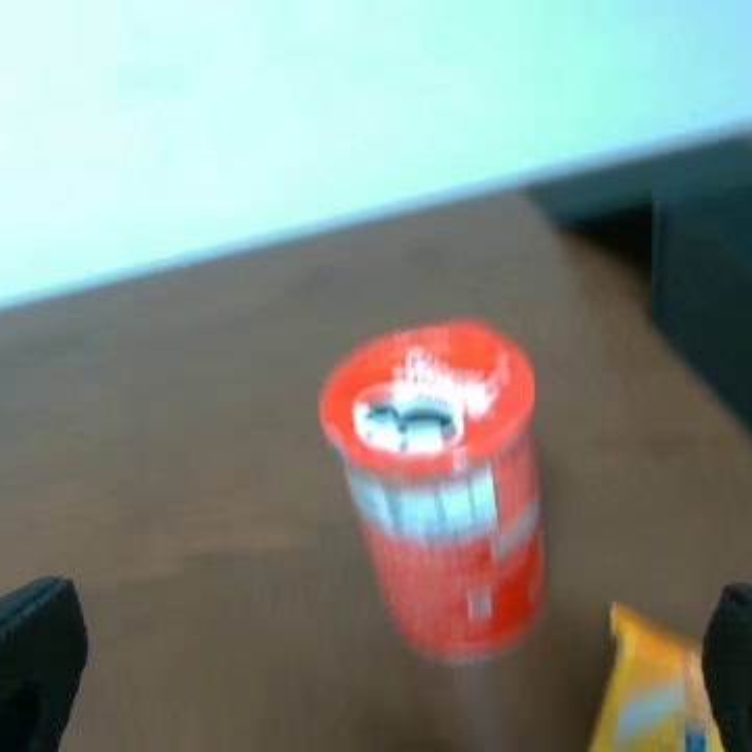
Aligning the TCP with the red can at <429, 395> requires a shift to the right.
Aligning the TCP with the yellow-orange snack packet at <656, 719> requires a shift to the right.
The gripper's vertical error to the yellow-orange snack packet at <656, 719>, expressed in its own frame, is 11 cm down.
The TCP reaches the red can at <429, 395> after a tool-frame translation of 1 cm right, 3 cm down and 13 cm forward.
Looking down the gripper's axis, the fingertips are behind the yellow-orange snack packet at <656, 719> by 6 cm.
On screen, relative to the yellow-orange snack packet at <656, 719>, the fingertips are higher.
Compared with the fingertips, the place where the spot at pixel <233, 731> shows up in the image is lower.
